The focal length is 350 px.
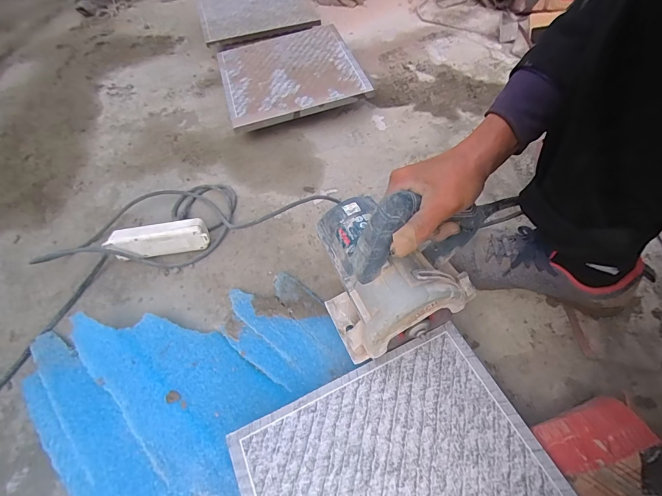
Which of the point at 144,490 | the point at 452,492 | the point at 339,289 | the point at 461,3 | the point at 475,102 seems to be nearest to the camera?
the point at 452,492

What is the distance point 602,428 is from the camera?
0.38 metres

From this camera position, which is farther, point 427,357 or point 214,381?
point 214,381

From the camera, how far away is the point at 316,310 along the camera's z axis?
1.735 ft

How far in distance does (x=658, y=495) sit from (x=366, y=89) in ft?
2.38

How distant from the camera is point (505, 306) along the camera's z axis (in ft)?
1.75

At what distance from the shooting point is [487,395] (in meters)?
0.40

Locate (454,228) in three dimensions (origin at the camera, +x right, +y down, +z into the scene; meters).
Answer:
(0.131, -0.021, 0.375)

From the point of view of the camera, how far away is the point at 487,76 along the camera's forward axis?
855mm

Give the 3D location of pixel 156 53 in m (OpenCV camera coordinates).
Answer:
(-0.485, -0.541, 0.980)

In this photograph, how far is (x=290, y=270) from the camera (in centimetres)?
59.2

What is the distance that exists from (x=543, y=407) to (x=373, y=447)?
24.3cm

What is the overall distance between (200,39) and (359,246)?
95.2 centimetres

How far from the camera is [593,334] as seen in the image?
503 mm

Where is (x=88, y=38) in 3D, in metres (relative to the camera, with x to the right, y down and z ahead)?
(-0.707, -0.611, 1.029)

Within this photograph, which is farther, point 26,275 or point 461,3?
point 461,3

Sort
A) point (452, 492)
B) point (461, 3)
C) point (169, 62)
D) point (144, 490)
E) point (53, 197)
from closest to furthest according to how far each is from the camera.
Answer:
1. point (452, 492)
2. point (144, 490)
3. point (53, 197)
4. point (169, 62)
5. point (461, 3)

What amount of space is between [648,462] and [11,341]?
0.85m

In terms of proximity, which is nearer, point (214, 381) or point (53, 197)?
point (214, 381)

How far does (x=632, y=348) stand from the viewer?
0.49m

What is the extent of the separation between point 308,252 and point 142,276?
0.28 metres

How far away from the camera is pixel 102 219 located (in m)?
0.67

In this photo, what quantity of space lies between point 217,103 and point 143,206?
336mm
